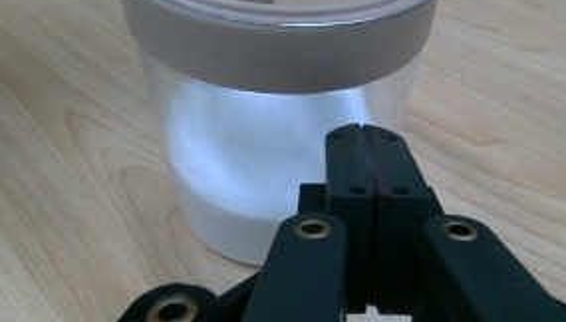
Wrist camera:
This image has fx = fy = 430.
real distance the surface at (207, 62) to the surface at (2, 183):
5.0 inches
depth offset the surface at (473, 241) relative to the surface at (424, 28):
-1.0 inches
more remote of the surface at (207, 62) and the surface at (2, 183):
the surface at (2, 183)
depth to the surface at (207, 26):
3.3 inches
